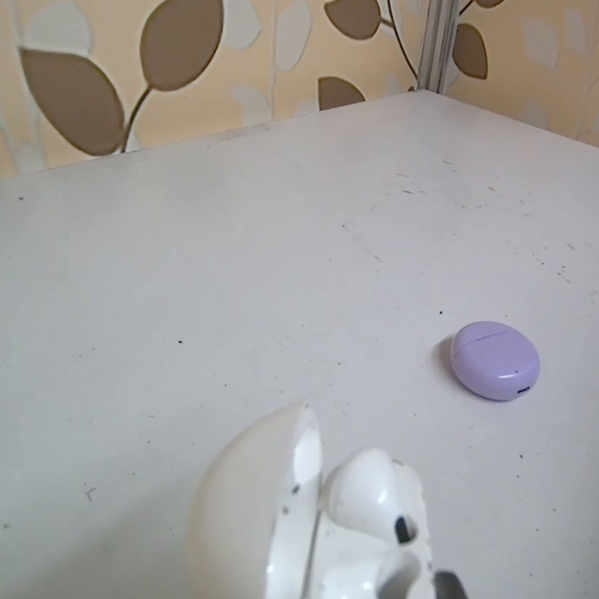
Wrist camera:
The real width of the purple case is roughly 4.6 centimeters.
The purple case has a depth from the camera of 26.1 centimeters.
